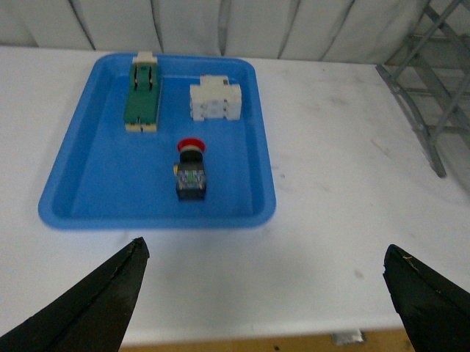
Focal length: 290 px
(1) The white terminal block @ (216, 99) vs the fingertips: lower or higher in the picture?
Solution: higher
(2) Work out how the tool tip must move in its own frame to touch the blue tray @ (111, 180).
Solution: left by 16.6 centimeters, down by 11.8 centimeters, forward by 24.9 centimeters
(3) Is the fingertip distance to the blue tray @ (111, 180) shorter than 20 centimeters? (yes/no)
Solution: no
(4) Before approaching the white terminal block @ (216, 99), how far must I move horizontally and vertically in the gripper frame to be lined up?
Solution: left by 3.5 centimeters, down by 4.2 centimeters
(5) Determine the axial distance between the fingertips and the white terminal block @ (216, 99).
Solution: 35.3 centimeters
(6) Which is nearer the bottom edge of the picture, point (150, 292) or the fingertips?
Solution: point (150, 292)
